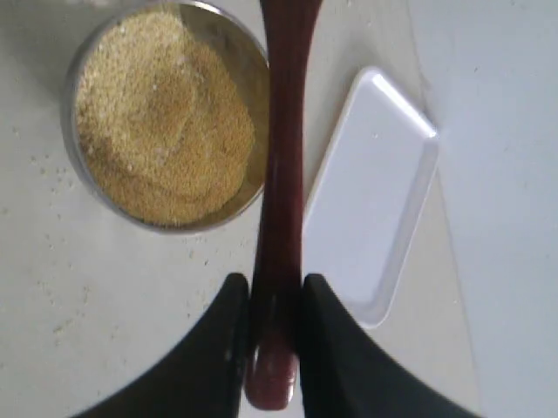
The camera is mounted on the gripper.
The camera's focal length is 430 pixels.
Q1. What's the fingertip-to-target distance if the target is the steel bowl at (212,25)? Use a full sentence.
A1. Distance from the claw tips to the steel bowl at (212,25) is estimated at 7.8 inches.

Q2. Along the gripper frame's vertical axis, how far is the spoon at (289,19) from where the gripper points? Use a full sentence.
A2. In end-effector coordinates, the vertical delta from the gripper's pointing axis to the spoon at (289,19) is 2.9 inches up.

Q3. What forward distance along the approach axis separates the fingertips from the spoon at (289,19)? Use a full sentence.
A3. Along where the gripper points, the separation between its tips and the spoon at (289,19) is 0.4 inches.

